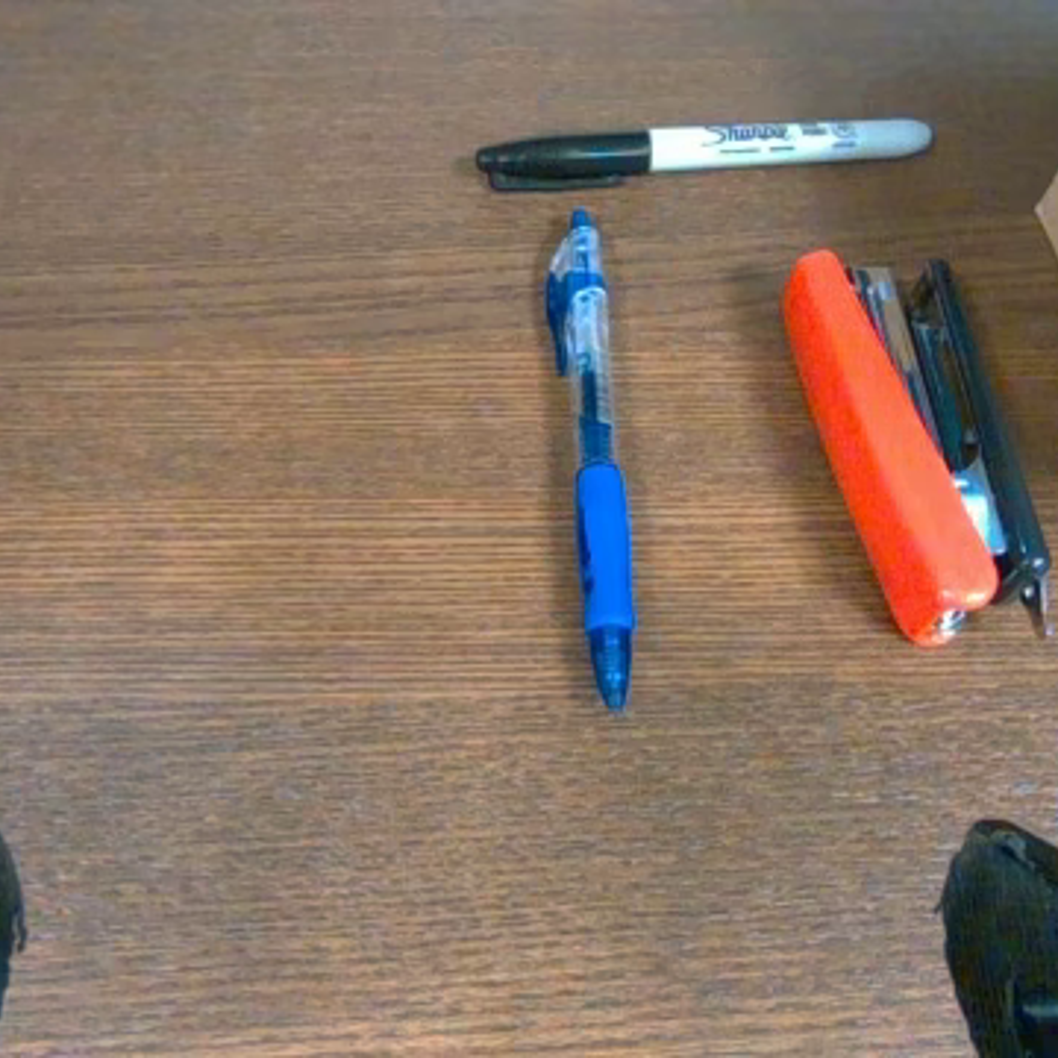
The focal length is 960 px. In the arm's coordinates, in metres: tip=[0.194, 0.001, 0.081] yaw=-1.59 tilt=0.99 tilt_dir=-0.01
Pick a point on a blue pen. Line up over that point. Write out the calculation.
Blue pen: pixel (571, 292)
Where the gripper would land: (489, 973)
Offset right in the image ≈ 0.020 m
Offset up in the image ≈ 0.164 m
Image right, in the arm's axes = (cos(yaw), sin(yaw)) = (cos(-1.59), sin(-1.59)) = (-0.019, -1.000)
Image up, in the arm's axes = (-sin(yaw), cos(yaw)) = (1.000, -0.019)
Move = offset right * image right + offset up * image up = 0.020 * (-0.019, -1.000) + 0.164 * (1.000, -0.019) = (0.164, -0.023) m
New position = tip + move = (0.194, 0.001) + (0.164, -0.023) = (0.358, -0.022) m
Length of the move = sqrt(0.164^2 + (-0.023)^2) = 0.166 m
Lined up before moving (within 0.02 m)? 0.166 >= 0.02, so no
